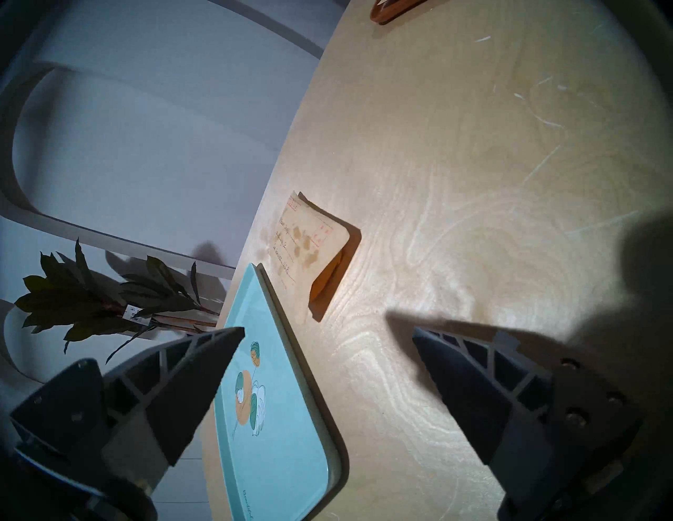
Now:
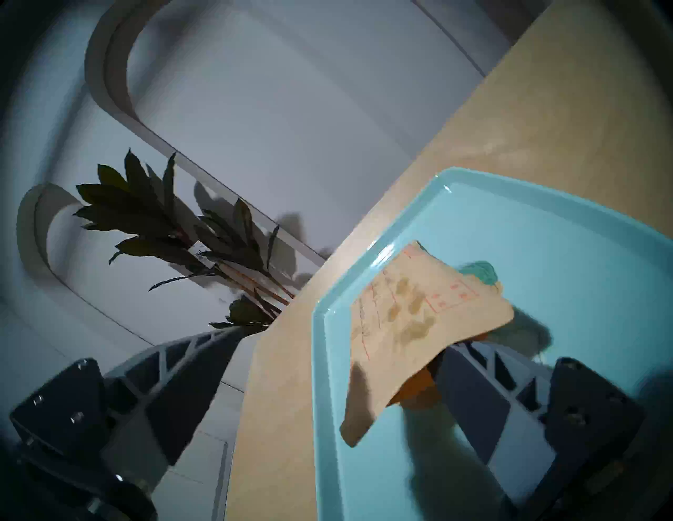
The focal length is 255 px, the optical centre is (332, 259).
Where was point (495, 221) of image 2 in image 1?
[261, 313]
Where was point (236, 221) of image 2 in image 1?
[154, 274]
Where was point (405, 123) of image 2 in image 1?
[275, 134]
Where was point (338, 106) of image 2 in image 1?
[210, 135]
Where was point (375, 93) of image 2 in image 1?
[238, 116]
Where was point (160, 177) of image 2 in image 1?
[74, 260]
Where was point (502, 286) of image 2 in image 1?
[258, 359]
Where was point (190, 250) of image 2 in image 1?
[125, 316]
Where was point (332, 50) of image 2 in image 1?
[184, 89]
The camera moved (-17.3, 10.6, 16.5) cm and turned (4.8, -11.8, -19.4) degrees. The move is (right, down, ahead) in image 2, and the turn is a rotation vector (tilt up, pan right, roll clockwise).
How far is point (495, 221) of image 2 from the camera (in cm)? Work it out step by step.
Same point in image 1: (261, 313)
Lens distortion: too large to triangulate
Estimated depth ≈ 18.3 cm
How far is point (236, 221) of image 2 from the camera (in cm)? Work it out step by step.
Same point in image 1: (154, 274)
Lens distortion: too large to triangulate
Estimated depth ≈ 118.0 cm
